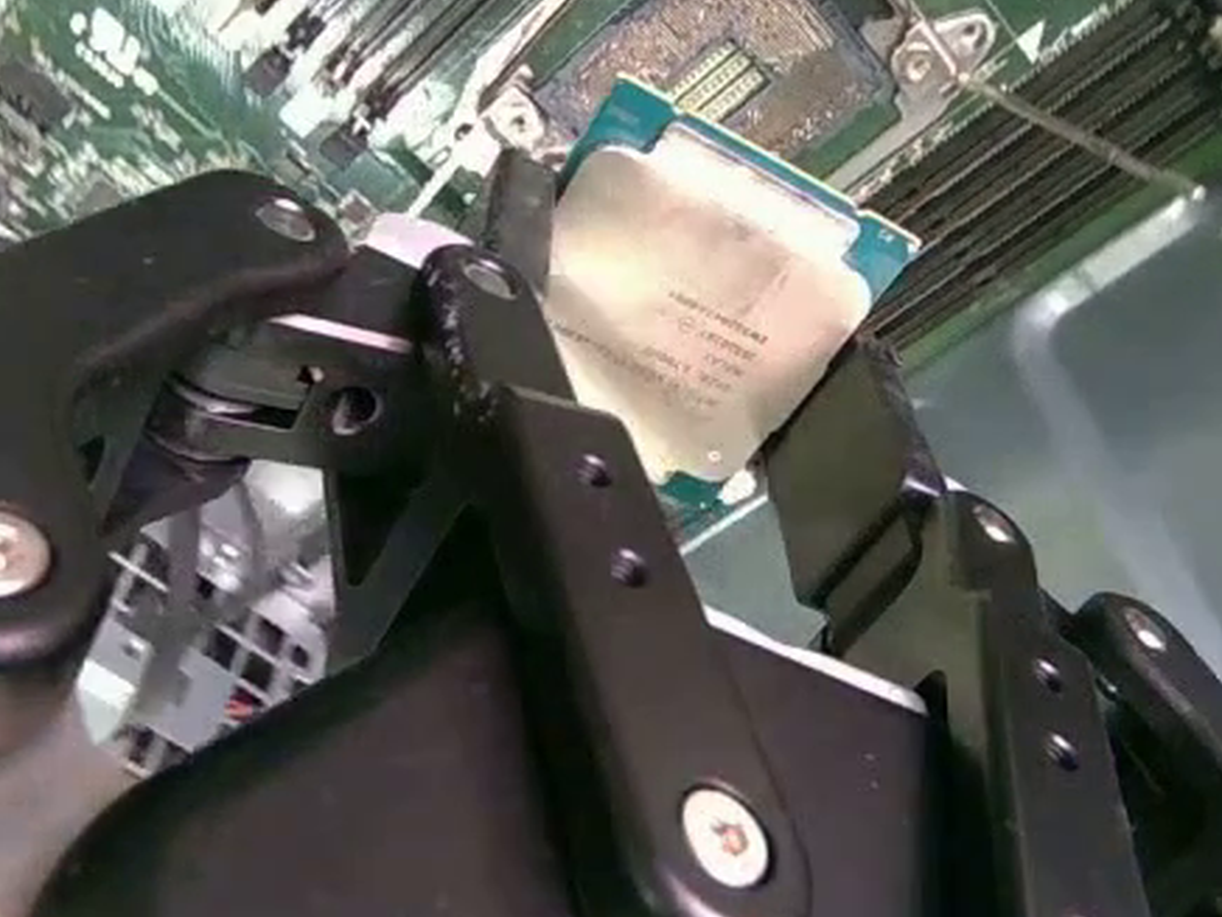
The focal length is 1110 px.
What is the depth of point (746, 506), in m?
0.299
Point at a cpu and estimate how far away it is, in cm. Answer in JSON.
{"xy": [702, 318], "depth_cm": 14.5}
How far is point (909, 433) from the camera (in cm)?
13.3
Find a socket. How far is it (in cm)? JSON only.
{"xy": [732, 40], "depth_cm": 23.3}
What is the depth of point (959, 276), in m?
0.265
